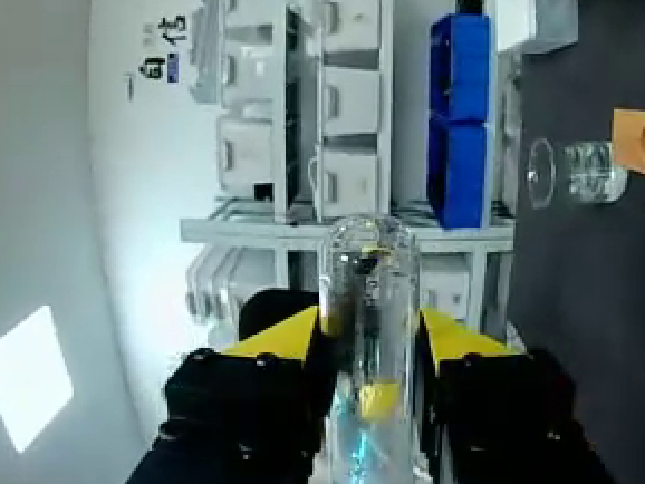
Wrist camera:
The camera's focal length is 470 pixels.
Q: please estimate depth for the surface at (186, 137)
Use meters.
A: 2.45
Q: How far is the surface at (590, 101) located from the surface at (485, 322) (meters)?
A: 2.07
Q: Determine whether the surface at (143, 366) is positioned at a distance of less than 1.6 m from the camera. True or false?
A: False.
